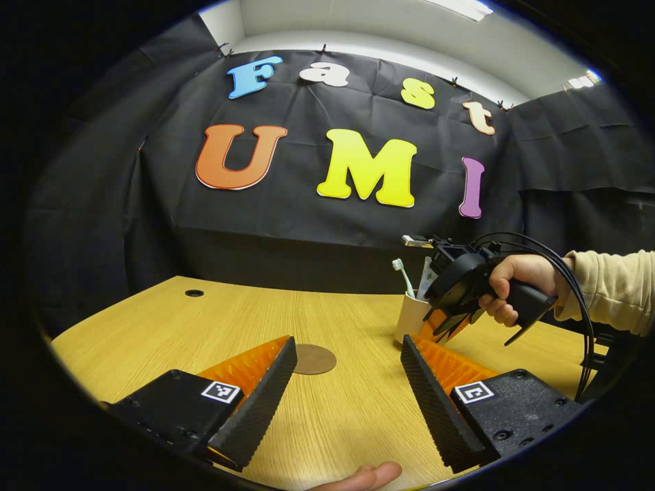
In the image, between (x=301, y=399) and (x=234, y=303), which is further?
(x=234, y=303)

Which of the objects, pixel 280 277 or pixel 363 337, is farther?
pixel 280 277

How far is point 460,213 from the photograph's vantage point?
28.40 inches

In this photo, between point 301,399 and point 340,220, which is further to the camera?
point 340,220

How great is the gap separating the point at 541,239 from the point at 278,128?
3.887ft

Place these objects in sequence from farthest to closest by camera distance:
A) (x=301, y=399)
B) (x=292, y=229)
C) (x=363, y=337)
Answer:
(x=292, y=229), (x=363, y=337), (x=301, y=399)

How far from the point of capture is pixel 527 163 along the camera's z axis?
67.4 cm

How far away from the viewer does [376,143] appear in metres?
0.690

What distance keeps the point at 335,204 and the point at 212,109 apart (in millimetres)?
632

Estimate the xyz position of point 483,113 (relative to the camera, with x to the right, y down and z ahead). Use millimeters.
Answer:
(783, -812, 719)

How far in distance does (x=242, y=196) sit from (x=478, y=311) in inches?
25.71

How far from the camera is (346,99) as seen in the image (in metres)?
0.672

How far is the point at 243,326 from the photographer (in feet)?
1.191

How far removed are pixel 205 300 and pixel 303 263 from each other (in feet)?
1.038

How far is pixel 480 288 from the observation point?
0.723ft

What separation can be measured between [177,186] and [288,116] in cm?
45.6

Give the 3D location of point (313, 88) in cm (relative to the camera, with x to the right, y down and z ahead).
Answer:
(-8.2, -70.5, 65.0)

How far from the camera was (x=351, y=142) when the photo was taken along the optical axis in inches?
26.52

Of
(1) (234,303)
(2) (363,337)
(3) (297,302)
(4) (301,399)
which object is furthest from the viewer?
(3) (297,302)

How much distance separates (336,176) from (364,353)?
576mm

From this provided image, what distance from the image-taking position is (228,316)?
391 millimetres

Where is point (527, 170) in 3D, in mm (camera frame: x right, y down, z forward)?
(975, -446, 674)

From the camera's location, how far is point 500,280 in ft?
0.619
